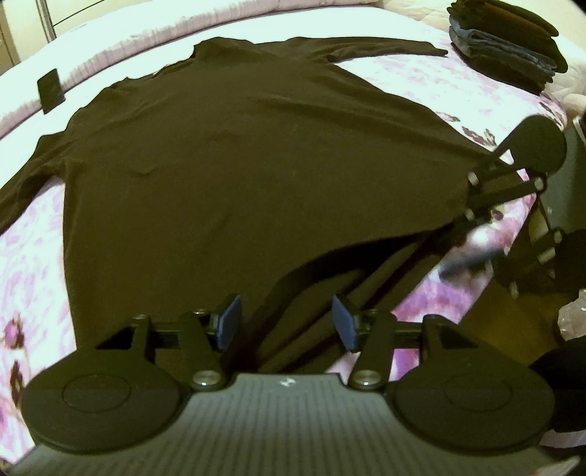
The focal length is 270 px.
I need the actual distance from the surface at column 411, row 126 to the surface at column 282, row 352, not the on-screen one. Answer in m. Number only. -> 0.318
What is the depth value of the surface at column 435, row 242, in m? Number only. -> 0.220
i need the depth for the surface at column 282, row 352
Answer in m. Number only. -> 0.168
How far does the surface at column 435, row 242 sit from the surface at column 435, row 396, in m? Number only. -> 0.200
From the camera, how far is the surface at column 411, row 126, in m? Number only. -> 0.321
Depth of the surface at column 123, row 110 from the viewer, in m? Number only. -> 0.404
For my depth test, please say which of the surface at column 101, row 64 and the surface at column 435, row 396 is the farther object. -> surface at column 101, row 64
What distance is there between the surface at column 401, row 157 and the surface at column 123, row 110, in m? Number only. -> 0.474
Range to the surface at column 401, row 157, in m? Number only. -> 0.286
